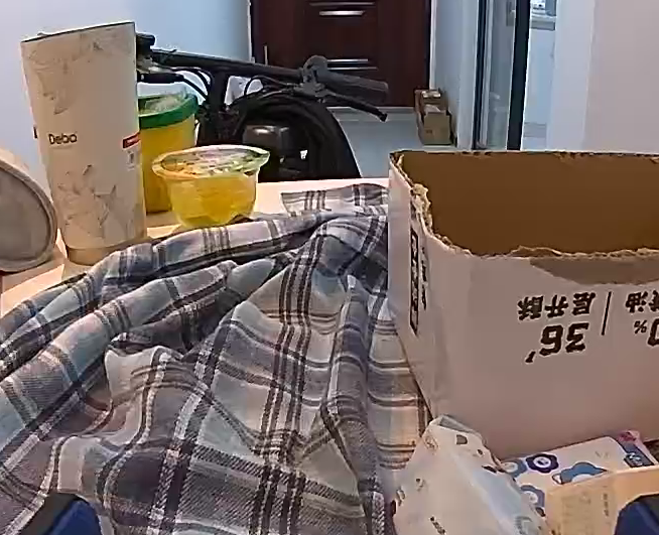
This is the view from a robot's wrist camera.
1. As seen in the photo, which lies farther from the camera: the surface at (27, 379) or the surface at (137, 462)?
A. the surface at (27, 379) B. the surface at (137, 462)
A
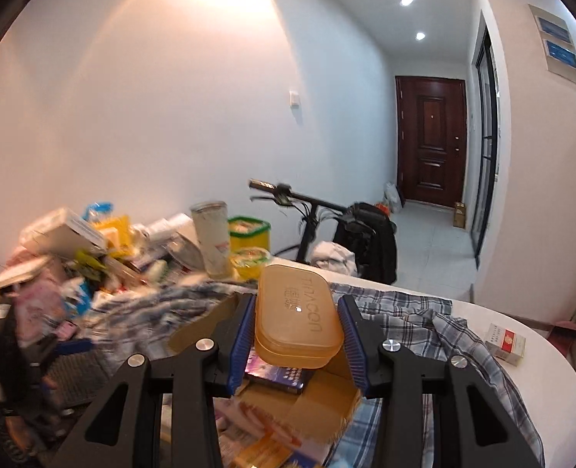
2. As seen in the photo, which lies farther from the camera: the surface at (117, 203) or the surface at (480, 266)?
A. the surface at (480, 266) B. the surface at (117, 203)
A
